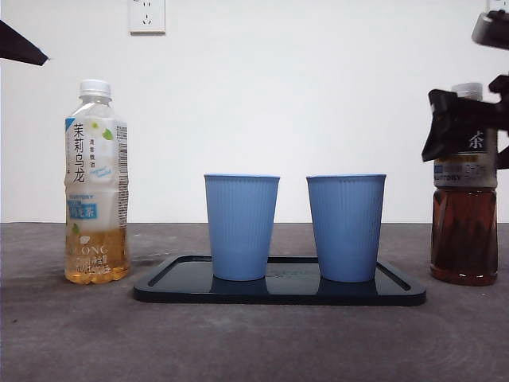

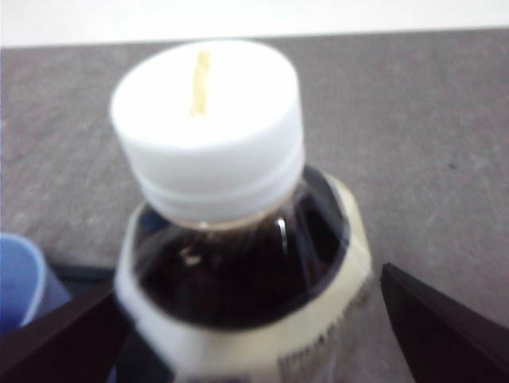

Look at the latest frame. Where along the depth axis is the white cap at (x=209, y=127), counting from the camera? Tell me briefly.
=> The depth of the white cap at (x=209, y=127) is 0.055m.
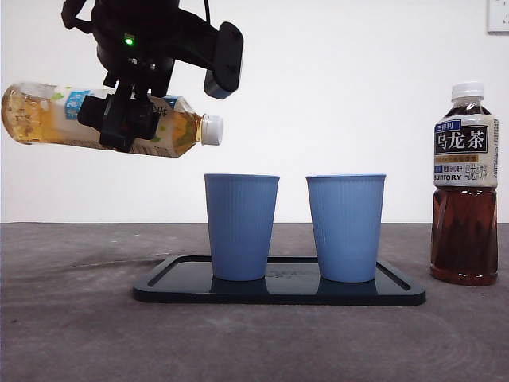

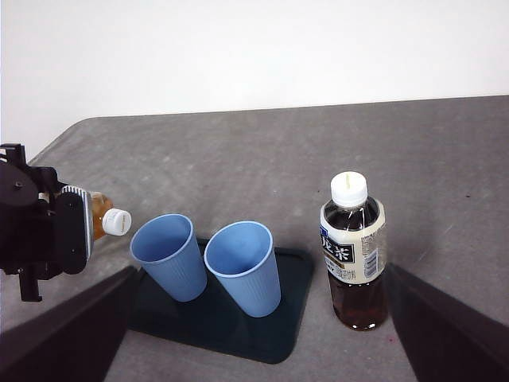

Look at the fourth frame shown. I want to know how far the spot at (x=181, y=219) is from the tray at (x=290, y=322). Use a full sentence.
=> The segment joining the spot at (x=181, y=219) and the tray at (x=290, y=322) has a length of 0.194m.
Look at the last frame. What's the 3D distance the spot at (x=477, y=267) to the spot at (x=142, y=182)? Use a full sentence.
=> The estimated distance from the spot at (x=142, y=182) to the spot at (x=477, y=267) is 0.611m.
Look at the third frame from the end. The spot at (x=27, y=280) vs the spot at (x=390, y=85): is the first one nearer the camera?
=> Yes.
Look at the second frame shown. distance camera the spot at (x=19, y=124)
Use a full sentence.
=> The z-distance from the camera to the spot at (x=19, y=124) is 0.443m.
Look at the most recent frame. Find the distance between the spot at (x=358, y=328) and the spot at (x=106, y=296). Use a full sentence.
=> The estimated distance from the spot at (x=106, y=296) to the spot at (x=358, y=328) is 0.379m.
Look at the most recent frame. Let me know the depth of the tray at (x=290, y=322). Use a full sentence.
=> The distance between the lens and the tray at (x=290, y=322) is 0.445m.
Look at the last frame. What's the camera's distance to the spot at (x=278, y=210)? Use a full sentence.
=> The z-distance from the camera to the spot at (x=278, y=210) is 0.601m.
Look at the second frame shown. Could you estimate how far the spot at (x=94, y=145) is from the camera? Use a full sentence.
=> As far as I can tell, the spot at (x=94, y=145) is 0.399m from the camera.
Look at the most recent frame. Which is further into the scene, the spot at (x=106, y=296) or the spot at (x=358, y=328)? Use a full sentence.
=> Depth comparison of the spot at (x=106, y=296) and the spot at (x=358, y=328): the farther is the spot at (x=358, y=328).
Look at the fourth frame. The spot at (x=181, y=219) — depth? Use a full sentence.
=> Along the camera's viewing axis, the spot at (x=181, y=219) is 0.483m out.
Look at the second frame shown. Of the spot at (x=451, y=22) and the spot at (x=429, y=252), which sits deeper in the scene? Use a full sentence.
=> As for the spot at (x=451, y=22) and the spot at (x=429, y=252), the farther away is the spot at (x=451, y=22).
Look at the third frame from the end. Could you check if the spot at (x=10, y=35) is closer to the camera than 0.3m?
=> No.
